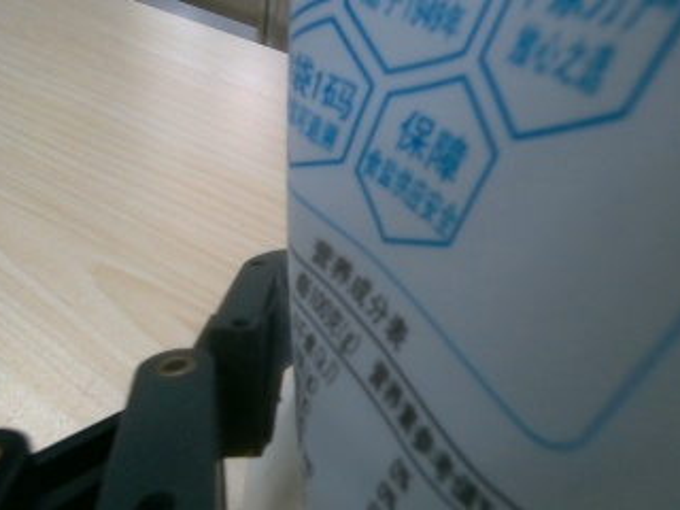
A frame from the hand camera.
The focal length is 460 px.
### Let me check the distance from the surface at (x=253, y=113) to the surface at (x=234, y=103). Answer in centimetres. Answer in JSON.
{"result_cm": 2.1}

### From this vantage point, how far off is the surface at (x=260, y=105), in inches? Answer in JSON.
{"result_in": 13.7}

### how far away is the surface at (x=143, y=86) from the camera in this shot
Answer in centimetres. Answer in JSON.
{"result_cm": 34.3}

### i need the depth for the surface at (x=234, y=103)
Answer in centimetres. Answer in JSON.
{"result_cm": 34.4}

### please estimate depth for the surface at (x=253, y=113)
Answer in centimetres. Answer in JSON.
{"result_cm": 33.6}

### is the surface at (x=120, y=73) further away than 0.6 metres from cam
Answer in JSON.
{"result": false}

